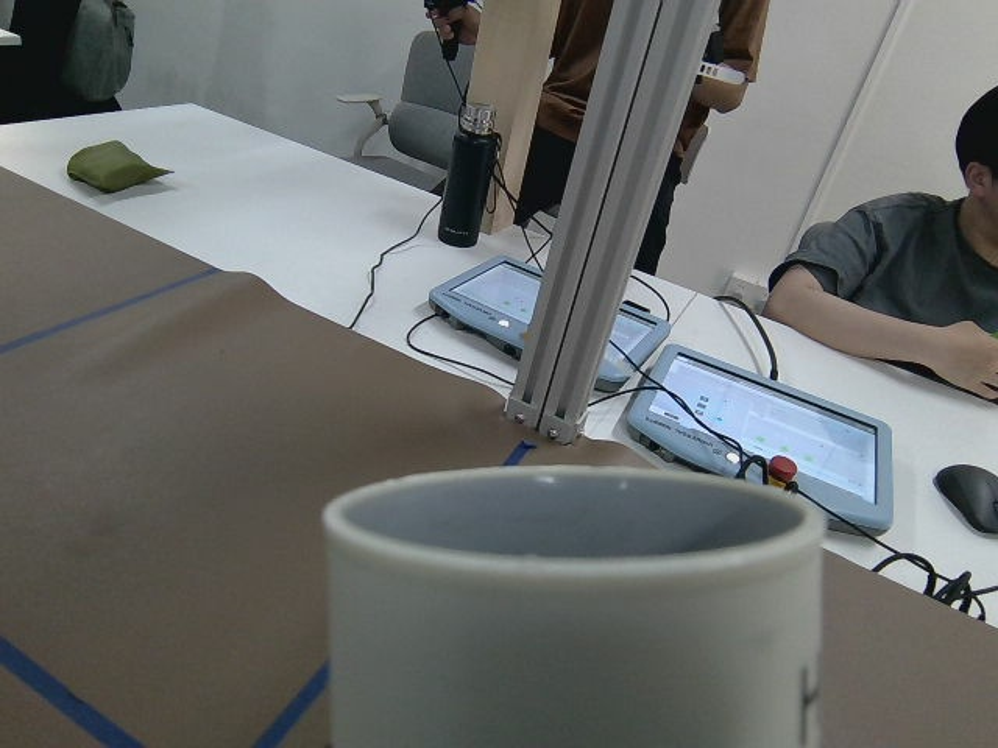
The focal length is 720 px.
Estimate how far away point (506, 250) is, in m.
1.253
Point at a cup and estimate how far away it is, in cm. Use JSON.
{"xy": [518, 606], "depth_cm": 9.3}
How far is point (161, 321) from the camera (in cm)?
66.9
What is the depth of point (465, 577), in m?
0.095
